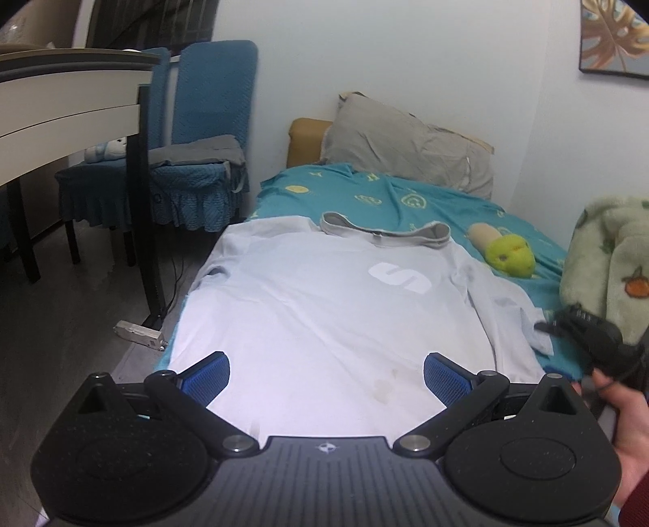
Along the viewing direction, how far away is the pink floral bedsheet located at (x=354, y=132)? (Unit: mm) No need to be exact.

This photo doesn't show any pink floral bedsheet.

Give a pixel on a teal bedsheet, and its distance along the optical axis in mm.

(x=523, y=227), 997 mm

